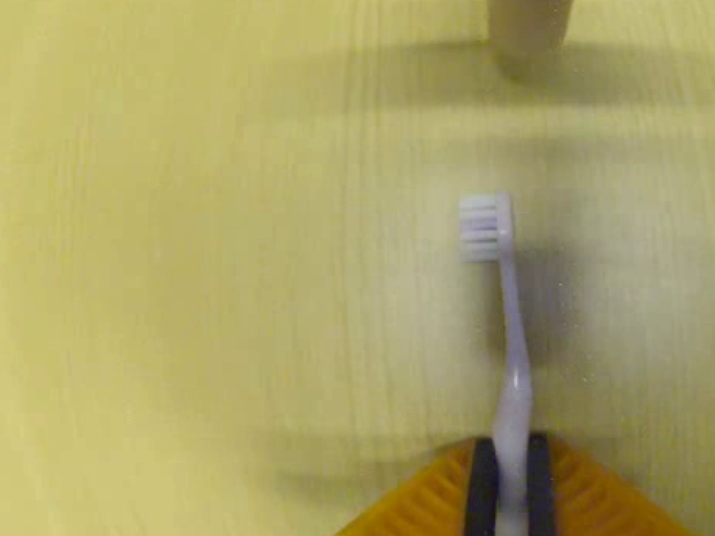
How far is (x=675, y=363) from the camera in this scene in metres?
0.12

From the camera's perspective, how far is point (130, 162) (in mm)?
179

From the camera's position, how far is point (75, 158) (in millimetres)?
190

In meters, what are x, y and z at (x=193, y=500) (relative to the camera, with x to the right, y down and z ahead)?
(-0.070, 0.100, 0.167)

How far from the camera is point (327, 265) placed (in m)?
0.15

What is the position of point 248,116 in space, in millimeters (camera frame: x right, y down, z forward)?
(-40, -57, 163)

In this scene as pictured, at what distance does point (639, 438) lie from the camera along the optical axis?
0.12m

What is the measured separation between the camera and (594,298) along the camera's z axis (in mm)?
131

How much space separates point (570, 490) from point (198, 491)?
0.441 feet

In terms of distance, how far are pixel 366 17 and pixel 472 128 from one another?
0.200 feet

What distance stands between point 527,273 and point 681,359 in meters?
0.06

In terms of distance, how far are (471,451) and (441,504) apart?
0.085 ft

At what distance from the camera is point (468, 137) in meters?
0.14

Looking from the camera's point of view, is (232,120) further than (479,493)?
Yes

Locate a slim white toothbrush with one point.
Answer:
(510,398)

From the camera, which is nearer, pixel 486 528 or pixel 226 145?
pixel 486 528

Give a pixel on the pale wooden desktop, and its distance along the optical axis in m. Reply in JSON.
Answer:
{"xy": [201, 289], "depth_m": 0.166}

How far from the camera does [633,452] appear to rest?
0.413 feet
